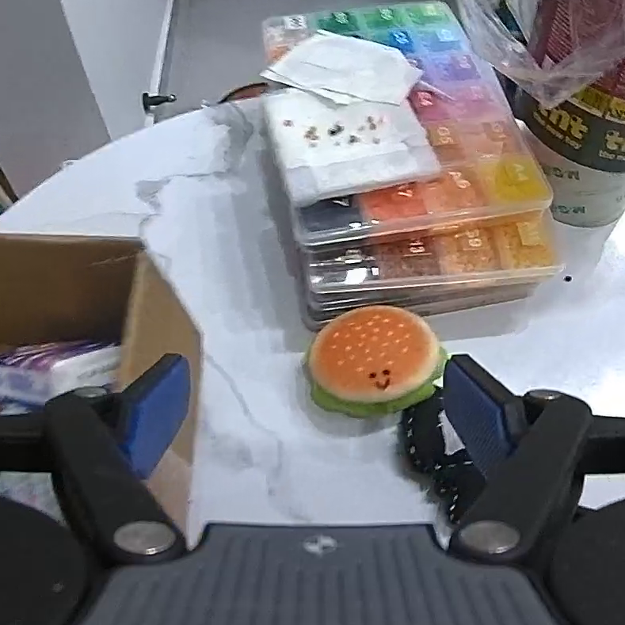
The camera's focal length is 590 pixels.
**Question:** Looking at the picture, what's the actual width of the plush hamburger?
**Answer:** 6.3cm

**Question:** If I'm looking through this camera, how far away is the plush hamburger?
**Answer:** 25.7cm

